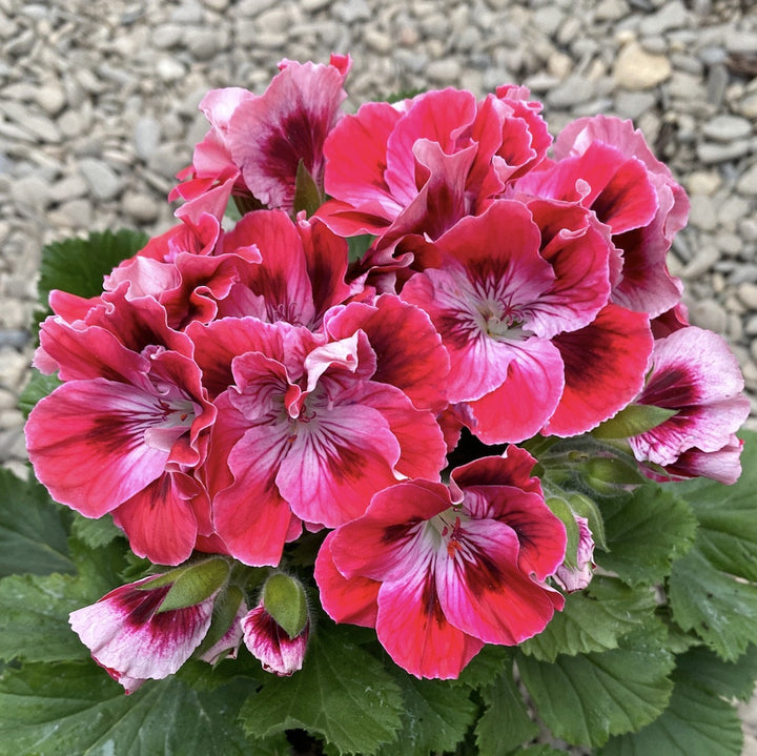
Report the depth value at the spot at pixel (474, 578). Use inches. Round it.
11 inches.
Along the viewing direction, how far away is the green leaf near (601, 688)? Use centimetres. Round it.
36 centimetres.
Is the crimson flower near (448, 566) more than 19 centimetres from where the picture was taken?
Yes.
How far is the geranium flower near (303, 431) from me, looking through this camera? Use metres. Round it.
0.27 metres.
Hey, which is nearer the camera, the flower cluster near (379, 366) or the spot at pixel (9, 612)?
The flower cluster near (379, 366).
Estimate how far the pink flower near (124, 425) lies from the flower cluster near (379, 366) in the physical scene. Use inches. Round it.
2 inches.
